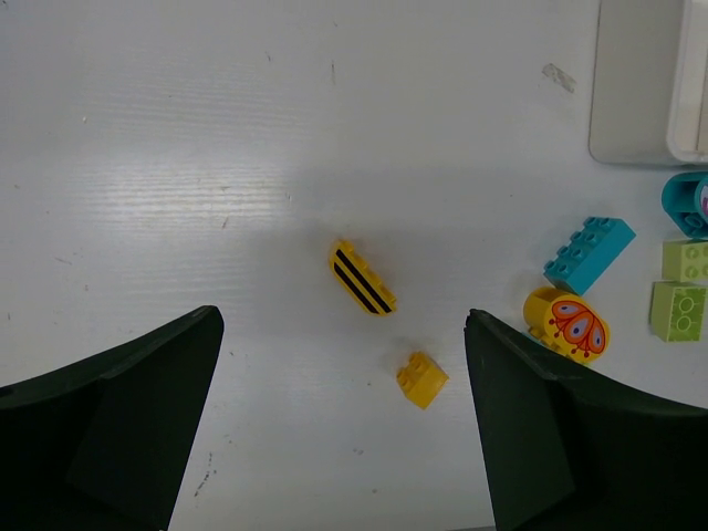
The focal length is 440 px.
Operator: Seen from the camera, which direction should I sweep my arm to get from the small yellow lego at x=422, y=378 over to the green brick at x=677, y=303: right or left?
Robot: right
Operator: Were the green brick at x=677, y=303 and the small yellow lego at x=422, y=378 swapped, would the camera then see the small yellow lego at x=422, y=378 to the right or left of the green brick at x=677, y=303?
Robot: right
